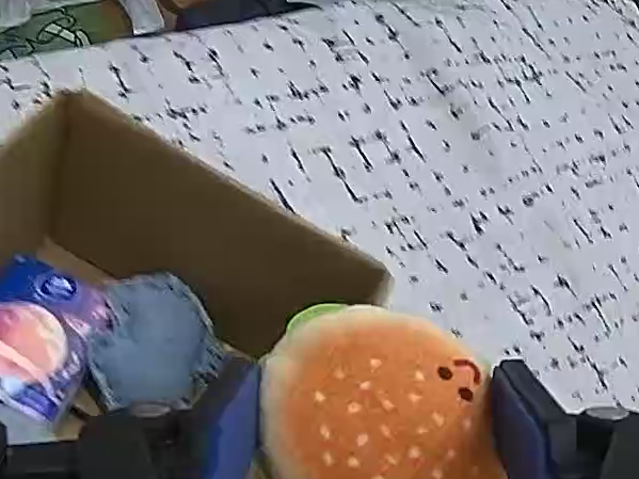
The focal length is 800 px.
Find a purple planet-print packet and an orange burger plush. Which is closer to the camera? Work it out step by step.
Purple planet-print packet: pixel (17, 350), depth ~ 27.8 cm
Orange burger plush: pixel (379, 442), depth ~ 12.8 cm
Compare the depths: 12.8 < 27.8
Closer to the camera: orange burger plush
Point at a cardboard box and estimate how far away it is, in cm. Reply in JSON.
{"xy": [82, 191], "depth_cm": 32.3}
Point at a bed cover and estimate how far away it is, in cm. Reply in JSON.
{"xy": [550, 186], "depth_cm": 52.2}
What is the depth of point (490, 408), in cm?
13.5
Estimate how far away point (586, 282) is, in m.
0.46
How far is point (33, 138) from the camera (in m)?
0.28
